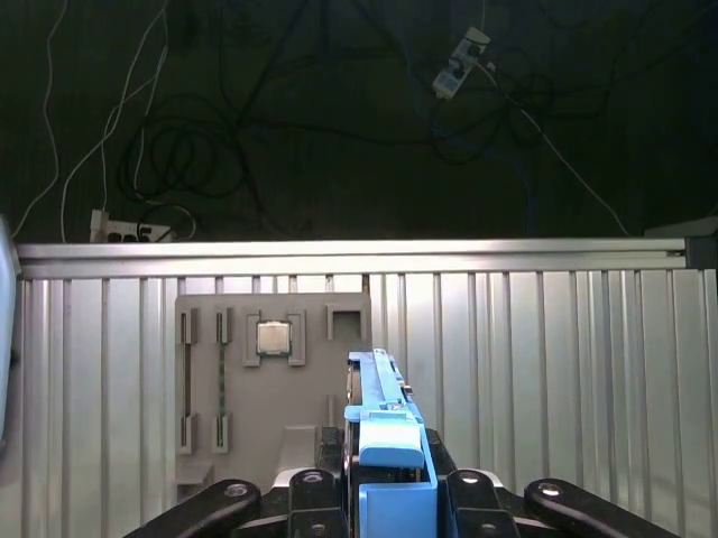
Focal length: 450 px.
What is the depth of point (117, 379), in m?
0.463
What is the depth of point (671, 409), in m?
0.505
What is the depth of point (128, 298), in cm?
46.7
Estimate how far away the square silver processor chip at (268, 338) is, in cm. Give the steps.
True size ~ 3.3 cm
Endpoints: (257, 338), (290, 338)
Apparent size = 290 - 257 = 33 px
Distance = focal length * true size / apparent size = 450 * 3.3 / 33 = 45.0 cm
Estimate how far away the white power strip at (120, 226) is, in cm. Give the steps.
True size ~ 22.1 cm
Endpoints: (90, 226), (168, 226)
Apparent size = 168 - 90 = 78 px
Distance = focal length * true size / apparent size = 450 * 22.1 / 78 = 127.5 cm
